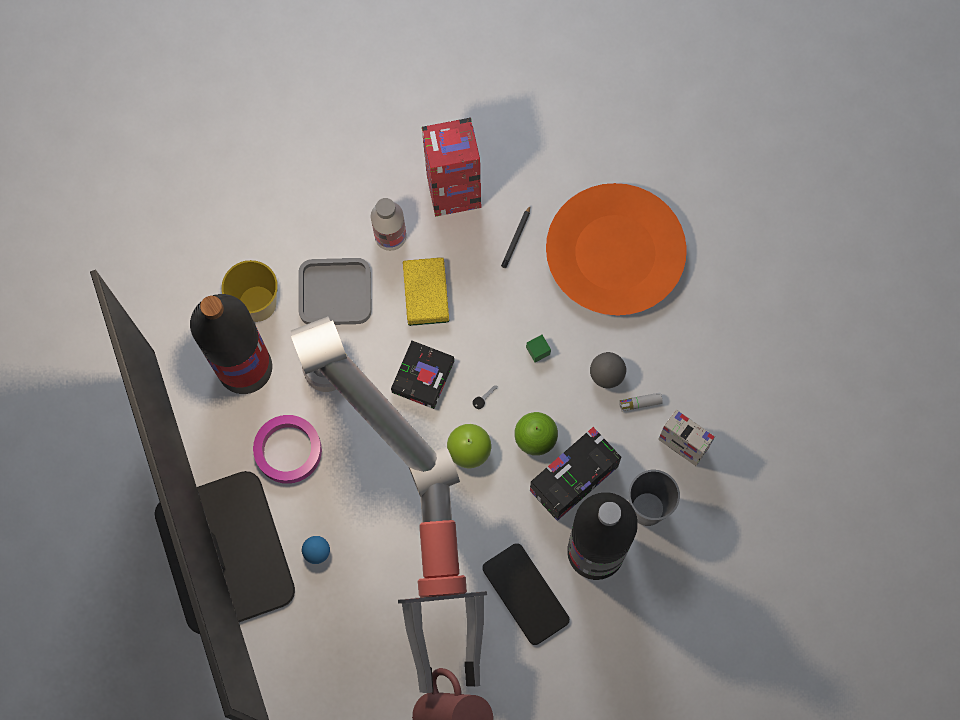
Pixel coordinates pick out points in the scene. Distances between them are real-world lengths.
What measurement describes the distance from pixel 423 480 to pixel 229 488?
382mm

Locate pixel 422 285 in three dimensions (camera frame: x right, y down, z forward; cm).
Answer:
(-9.1, -11.8, 252.9)

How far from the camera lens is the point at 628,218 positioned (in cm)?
258.3

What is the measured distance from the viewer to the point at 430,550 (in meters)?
2.226

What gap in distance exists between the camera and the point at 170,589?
242.6 centimetres

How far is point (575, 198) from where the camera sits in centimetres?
257.5

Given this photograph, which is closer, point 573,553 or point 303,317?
point 573,553

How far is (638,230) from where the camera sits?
2.577m

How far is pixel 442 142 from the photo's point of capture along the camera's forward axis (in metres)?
2.413

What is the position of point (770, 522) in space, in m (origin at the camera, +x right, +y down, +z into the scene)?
(0.446, 0.249, 2.446)

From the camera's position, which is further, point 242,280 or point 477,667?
point 242,280

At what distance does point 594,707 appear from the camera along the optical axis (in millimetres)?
2370

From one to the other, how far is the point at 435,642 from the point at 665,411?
506 millimetres

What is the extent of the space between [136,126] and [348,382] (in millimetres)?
756

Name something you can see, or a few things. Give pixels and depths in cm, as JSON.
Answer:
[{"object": "bottle", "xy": [388, 224], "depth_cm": 248.2}]

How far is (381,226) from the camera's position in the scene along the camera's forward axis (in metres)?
2.487

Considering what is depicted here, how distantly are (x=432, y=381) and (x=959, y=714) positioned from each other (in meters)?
0.934

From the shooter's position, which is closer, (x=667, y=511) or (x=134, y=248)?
(x=667, y=511)
